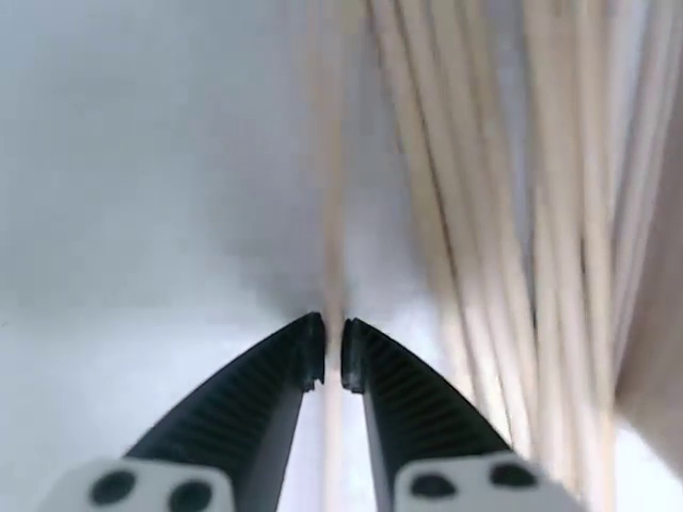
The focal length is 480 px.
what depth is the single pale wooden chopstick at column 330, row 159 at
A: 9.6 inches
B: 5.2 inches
B
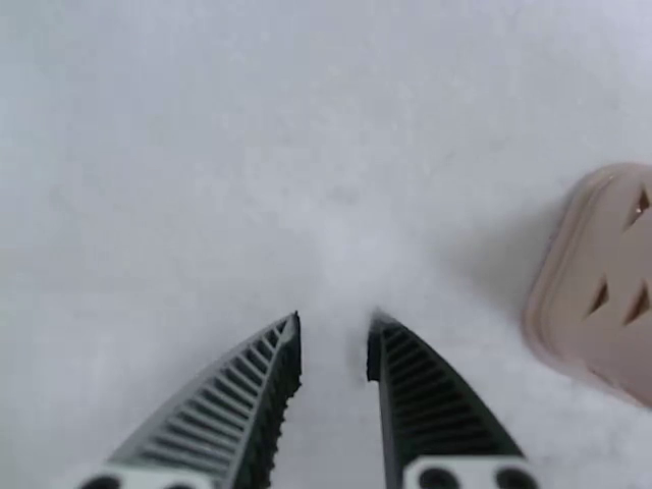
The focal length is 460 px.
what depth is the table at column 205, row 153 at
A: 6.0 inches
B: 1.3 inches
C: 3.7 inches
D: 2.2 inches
A
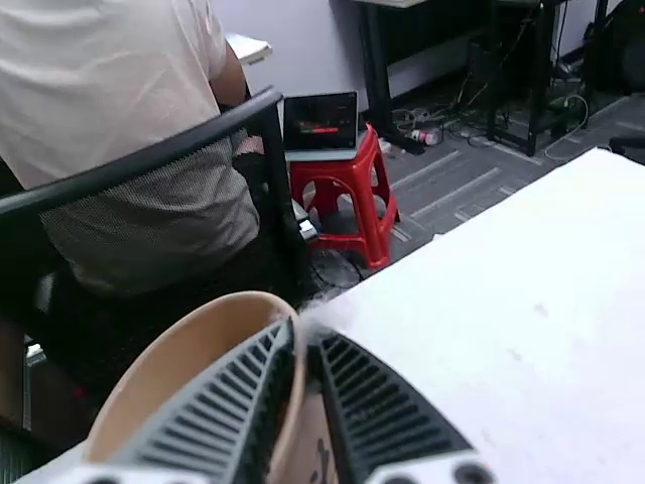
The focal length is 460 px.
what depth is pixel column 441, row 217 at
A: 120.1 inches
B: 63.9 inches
B
